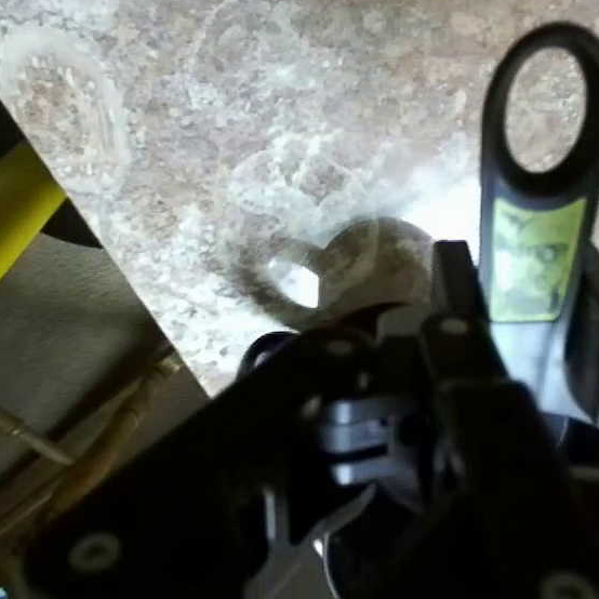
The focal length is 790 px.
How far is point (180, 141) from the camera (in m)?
0.353
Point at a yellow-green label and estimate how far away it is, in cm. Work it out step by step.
Position in the image: (531, 233)
Edge pixels: (491, 259), (571, 260)
Apparent size = √((571 − 491)² + (260 − 259)²) = 80 px
True size ≈ 1.5 cm
Distance from the camera = focal length × true size ÷ apparent size = 790 × 1.5 ÷ 80 = 14.8 cm
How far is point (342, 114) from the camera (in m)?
0.350
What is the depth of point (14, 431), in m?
0.805
